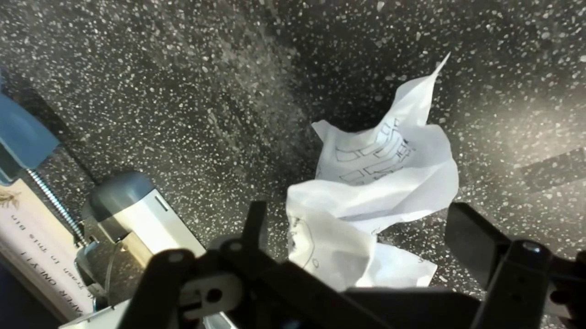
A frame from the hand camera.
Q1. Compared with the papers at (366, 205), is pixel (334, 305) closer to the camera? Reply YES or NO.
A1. YES

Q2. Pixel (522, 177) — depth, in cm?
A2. Roughly 19.4 centimeters.

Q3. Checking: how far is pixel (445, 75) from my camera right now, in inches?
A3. That's 7.1 inches.

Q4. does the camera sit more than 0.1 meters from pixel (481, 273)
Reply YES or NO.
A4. YES

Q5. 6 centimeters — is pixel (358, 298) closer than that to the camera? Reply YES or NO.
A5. NO

